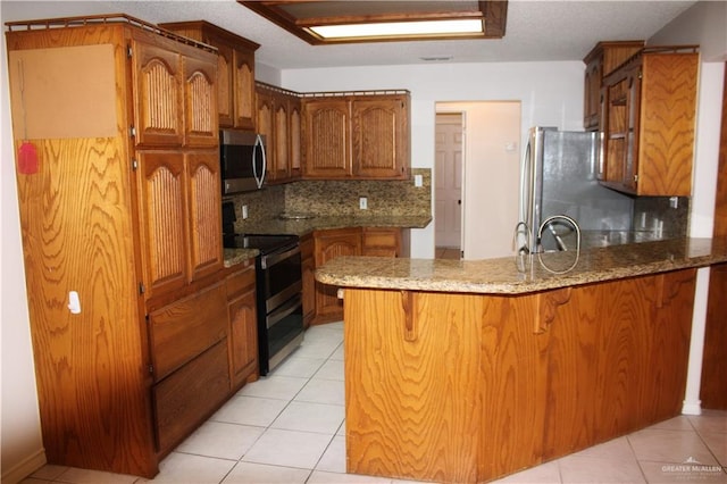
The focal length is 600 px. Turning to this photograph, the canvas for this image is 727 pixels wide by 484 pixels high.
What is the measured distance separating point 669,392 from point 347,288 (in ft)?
6.36

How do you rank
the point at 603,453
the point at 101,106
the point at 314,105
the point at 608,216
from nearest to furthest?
the point at 101,106
the point at 603,453
the point at 608,216
the point at 314,105

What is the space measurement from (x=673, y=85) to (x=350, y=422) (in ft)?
8.23

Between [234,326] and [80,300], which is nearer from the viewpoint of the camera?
[80,300]

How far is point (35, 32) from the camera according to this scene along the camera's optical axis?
2504 mm

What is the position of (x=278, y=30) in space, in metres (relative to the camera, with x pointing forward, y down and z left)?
(3.96, -1.41, 0.56)

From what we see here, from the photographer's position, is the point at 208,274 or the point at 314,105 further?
the point at 314,105

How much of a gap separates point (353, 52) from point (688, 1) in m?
2.44

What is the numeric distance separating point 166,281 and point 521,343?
164cm

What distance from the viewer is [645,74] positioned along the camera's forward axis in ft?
10.9

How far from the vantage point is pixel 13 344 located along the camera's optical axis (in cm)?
268

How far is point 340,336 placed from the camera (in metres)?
4.86

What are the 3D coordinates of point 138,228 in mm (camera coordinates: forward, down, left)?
(2561, -56, 966)

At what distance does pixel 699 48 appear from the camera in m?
3.30

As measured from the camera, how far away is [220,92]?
153 inches

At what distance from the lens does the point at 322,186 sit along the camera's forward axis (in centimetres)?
586

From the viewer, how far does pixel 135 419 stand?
2703mm

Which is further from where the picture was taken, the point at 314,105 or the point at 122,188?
the point at 314,105

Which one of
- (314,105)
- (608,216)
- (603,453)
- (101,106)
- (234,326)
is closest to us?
(101,106)

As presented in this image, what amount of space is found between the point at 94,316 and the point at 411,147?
3.69 meters

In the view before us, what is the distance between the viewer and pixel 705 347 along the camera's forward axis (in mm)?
3314

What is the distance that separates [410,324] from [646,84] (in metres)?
1.99

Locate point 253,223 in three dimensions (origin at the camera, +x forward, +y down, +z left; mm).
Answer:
(5137, -161, 943)
